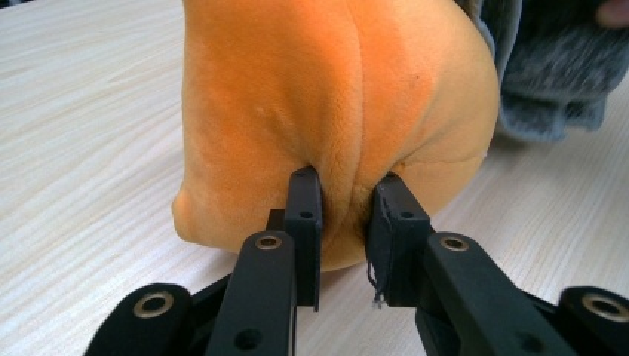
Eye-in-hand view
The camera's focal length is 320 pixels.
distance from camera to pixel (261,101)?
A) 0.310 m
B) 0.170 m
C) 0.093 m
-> C)
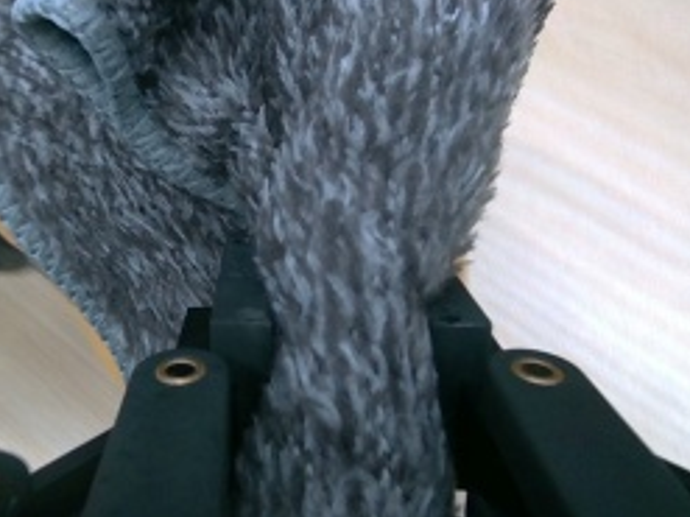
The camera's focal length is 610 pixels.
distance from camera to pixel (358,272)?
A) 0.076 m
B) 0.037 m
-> A)
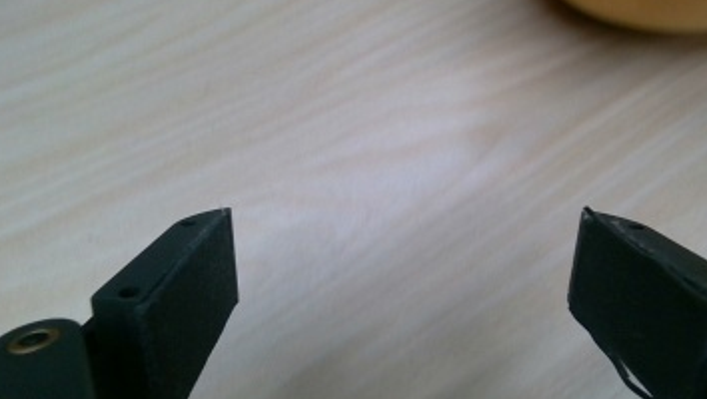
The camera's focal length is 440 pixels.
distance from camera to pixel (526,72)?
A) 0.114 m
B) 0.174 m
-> B)
